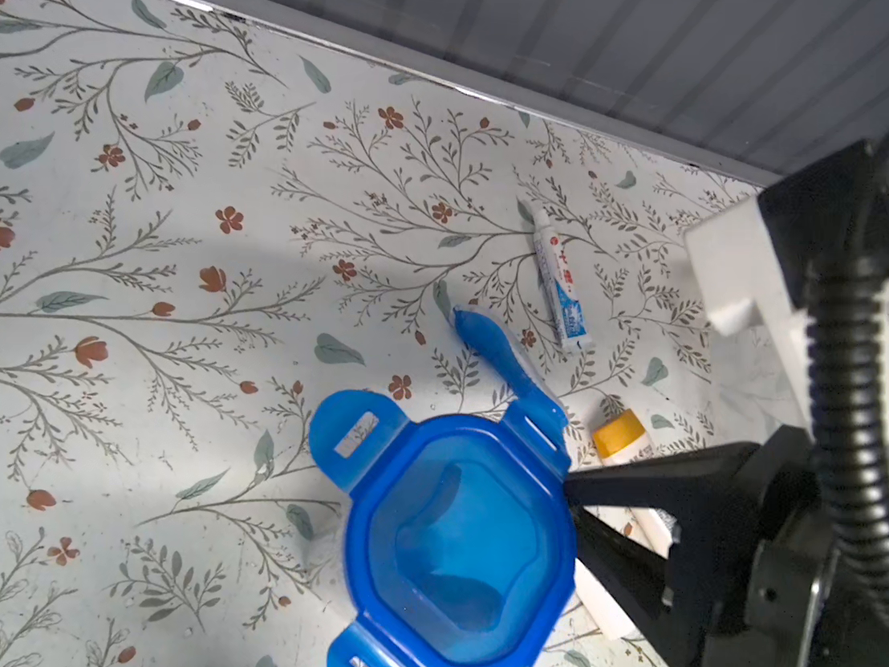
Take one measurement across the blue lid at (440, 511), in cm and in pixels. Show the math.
Physical size ≈ 7.6 cm
Opposite edges: (348, 518), (566, 502)
Size in pixels = √((566 − 348)² + (518 − 502)²) = 219 px
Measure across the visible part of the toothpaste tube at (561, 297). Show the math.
Physical size ≈ 10.2 cm
Opposite edges: (537, 207), (575, 346)
Size in pixels = √((575 − 537)² + (346 − 207)²) = 144 px
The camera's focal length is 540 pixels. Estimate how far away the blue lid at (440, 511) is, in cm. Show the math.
Distance from the camera = focal length × physical size / size in pixels = 540 × 7.6 / 219 = 18.7 cm
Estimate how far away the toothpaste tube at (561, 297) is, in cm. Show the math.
Distance from the camera = focal length × physical size / size in pixels = 540 × 10.2 / 144 = 38.2 cm
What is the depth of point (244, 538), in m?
0.29
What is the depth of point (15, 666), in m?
0.24
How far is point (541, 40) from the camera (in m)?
0.44
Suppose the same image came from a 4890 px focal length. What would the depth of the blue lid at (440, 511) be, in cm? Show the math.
Distance from the camera = focal length × physical size / size in pixels = 4890 × 7.6 / 219 = 169.7 cm
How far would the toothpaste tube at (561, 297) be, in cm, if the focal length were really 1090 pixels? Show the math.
Distance from the camera = focal length × physical size / size in pixels = 1090 × 10.2 / 144 = 77.2 cm
